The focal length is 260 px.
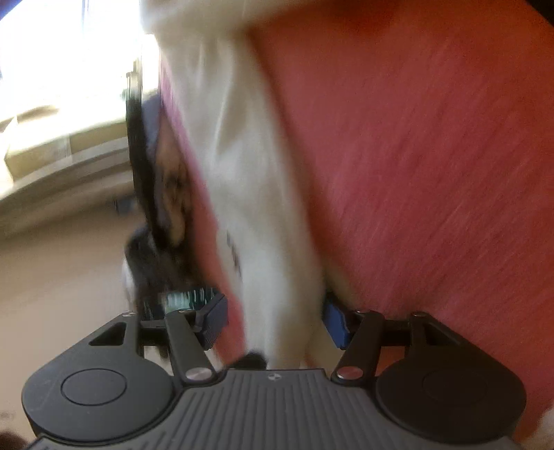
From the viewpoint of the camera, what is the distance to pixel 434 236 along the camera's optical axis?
0.083 metres

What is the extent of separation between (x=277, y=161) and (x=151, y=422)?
131mm

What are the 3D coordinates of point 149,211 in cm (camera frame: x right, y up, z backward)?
(-20.8, 4.8, -38.2)

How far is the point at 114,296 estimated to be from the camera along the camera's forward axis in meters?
1.343

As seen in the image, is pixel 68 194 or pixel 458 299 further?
pixel 68 194

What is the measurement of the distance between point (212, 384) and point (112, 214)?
1.884 metres

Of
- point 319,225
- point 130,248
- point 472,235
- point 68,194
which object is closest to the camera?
point 472,235

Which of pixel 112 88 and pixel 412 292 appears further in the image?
pixel 112 88

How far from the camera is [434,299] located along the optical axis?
0.293 feet

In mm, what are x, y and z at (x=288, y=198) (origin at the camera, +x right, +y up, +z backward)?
(6, 23, -139)

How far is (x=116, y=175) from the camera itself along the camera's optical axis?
138.7 cm

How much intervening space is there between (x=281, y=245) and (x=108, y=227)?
5.863 feet

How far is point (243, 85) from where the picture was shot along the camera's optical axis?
0.126m

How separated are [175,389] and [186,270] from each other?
49.8 cm

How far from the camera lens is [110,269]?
1.400 meters

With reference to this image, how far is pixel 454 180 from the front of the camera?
2.72 inches

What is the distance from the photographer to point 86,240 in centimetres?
139.9

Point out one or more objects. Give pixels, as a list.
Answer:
- floor (52, 277)
